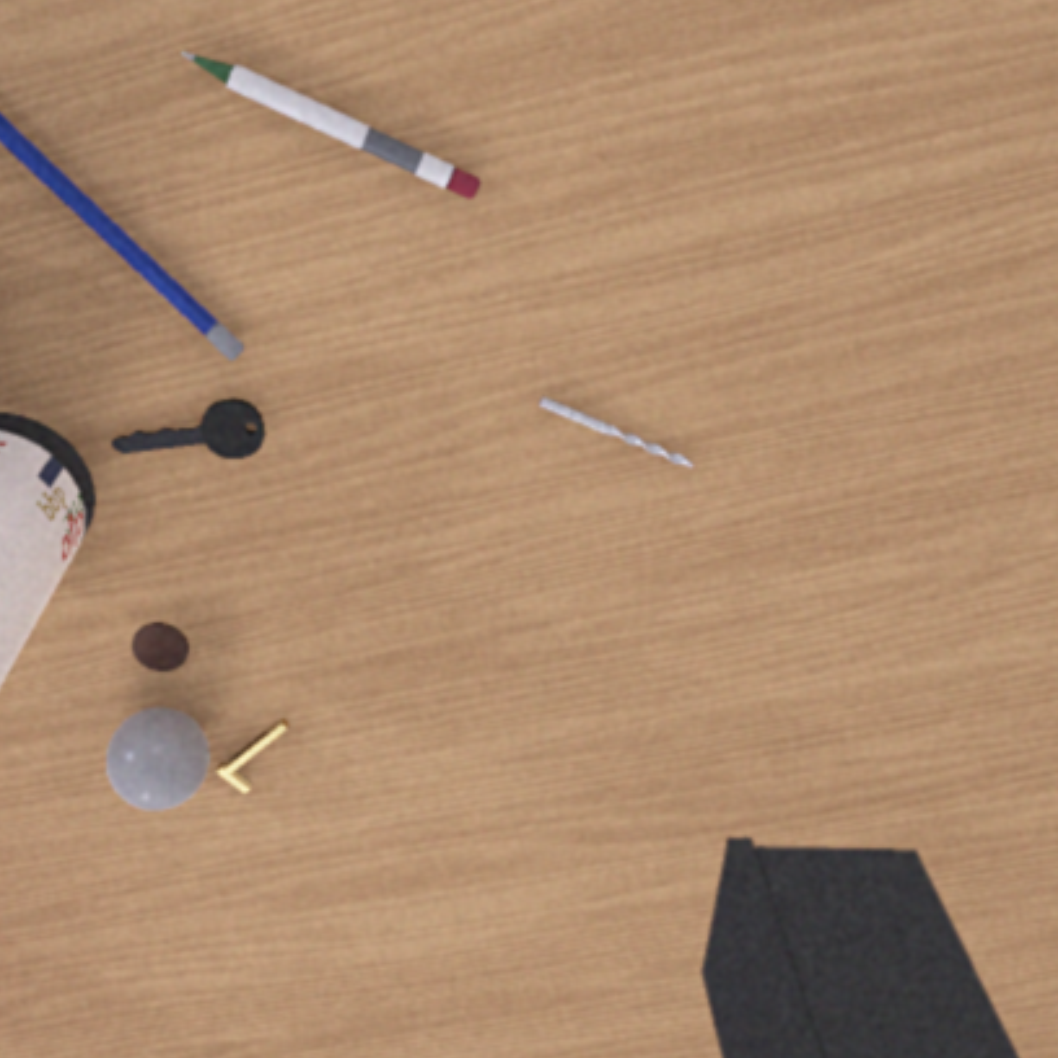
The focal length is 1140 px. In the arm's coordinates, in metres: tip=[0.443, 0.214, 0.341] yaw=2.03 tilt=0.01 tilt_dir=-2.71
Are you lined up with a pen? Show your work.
Pen: pixel (340, 125)
Spot straight below the gripper: (401, 177)
Offset right in the image ≈ -0.019 m
Offset up in the image ≈ 0.016 m
Image right, in the arm's axes = (cos(yaw), sin(yaw)) = (cos(2.03), sin(2.03)) = (-0.443, 0.896)
Image up, in the arm's axes = (-sin(yaw), cos(yaw)) = (-0.896, -0.443)
Move = offset right × image right + offset up × image up = -0.019 × (-0.443, 0.896) + 0.016 × (-0.896, -0.443) = (-0.006, -0.024) m
Target = tip + move = (0.443, 0.214) + (-0.006, -0.024) = (0.437, 0.190) m
Distance to move = √((-0.006)² + (-0.024)²) = 0.025 m
Lined up (within 0.02 m)? 0.025 ≥ 0.02, so no
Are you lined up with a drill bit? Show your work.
Drill bit: pixel (608, 429)
Spot straight below the gripper: (401, 177)
Offset right in the image ≈ 0.073 m
Offset up in the image ≈ -0.084 m
Image right, in the arm's axes = (cos(yaw), sin(yaw)) = (cos(2.03), sin(2.03)) = (-0.443, 0.896)
Image up, in the arm's axes = (-sin(yaw), cos(yaw)) = (-0.896, -0.443)
Move = offset right × image right + offset up × image up = 0.073 × (-0.443, 0.896) + (-0.084) × (-0.896, -0.443) = (0.043, 0.103) m
Target = tip + move = (0.443, 0.214) + (0.043, 0.103) = (0.486, 0.317) m
Distance to move = √(0.043² + 0.103²) = 0.112 m
Lined up (within 0.02 m)? 0.112 ≥ 0.02, so no
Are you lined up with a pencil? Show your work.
Pencil: pixel (84, 208)
Spot straight below the gripper: (401, 177)
Offset right in the image ≈ -0.100 m
Offset up in the image ≈ -0.011 m
Image right, in the arm's axes = (cos(yaw), sin(yaw)) = (cos(2.03), sin(2.03)) = (-0.443, 0.896)
Image up, in the arm's axes = (-sin(yaw), cos(yaw)) = (-0.896, -0.443)
Move = offset right × image right + offset up × image up = -0.100 × (-0.443, 0.896) + (-0.011) × (-0.896, -0.443) = (0.054, -0.085) m
Target = tip + move = (0.443, 0.214) + (0.054, -0.085) = (0.497, 0.129) m
Distance to move = √(0.054² + (-0.085)²) = 0.101 m
Lined up (within 0.02 m)? 0.101 ≥ 0.02, so no
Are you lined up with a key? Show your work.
Key: pixel (213, 431)
Spot straight below the gripper: (401, 177)
Offset right in the image ≈ -0.065 m
Offset up in the image ≈ -0.088 m
Image right, in the arm's axes = (cos(yaw), sin(yaw)) = (cos(2.03), sin(2.03)) = (-0.443, 0.896)
Image up, in the arm's axes = (-sin(yaw), cos(yaw)) = (-0.896, -0.443)
Move = offset right × image right + offset up × image up = -0.065 × (-0.443, 0.896) + (-0.088) × (-0.896, -0.443) = (0.108, -0.019) m
Target = tip + move = (0.443, 0.214) + (0.108, -0.019) = (0.551, 0.195) m
Distance to move = √(0.108² + (-0.019)²) = 0.110 m
Lined up (within 0.02 m)? 0.110 ≥ 0.02, so no
